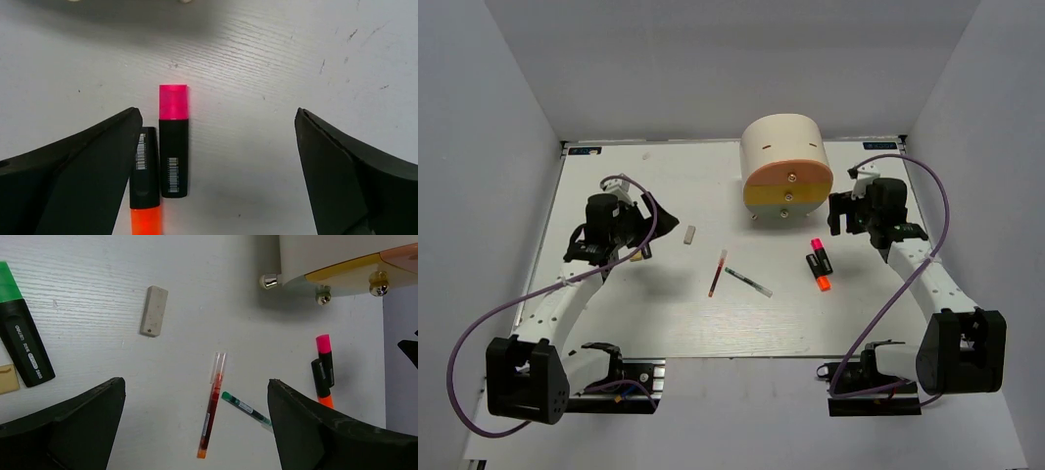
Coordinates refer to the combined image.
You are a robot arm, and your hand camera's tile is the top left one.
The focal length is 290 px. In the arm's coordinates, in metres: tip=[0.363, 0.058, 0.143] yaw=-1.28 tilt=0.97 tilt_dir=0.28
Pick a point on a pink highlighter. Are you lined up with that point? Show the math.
Pink highlighter: pixel (173, 142)
Spot straight below the gripper: (222, 111)
Gap right in the picture ≈ -0.044 m
Gap up in the picture ≈ -0.028 m
Picture right, in the arm's axes = (cos(yaw), sin(yaw)) = (cos(-1.28), sin(-1.28)) = (0.287, -0.958)
Picture up, in the arm's axes = (-sin(yaw), cos(yaw)) = (0.958, 0.287)
Move = gap right × picture right + gap up × picture up = -0.044 × (0.287, -0.958) + (-0.028) × (0.958, 0.287) = (-0.039, 0.034) m
Goal = tip + move = (0.363, 0.058) + (-0.039, 0.034) = (0.324, 0.092) m
Length of the move = √((-0.039)² + 0.034²) = 0.052 m
Lined up (within 0.02 m)? 0.052 ≥ 0.02, so no
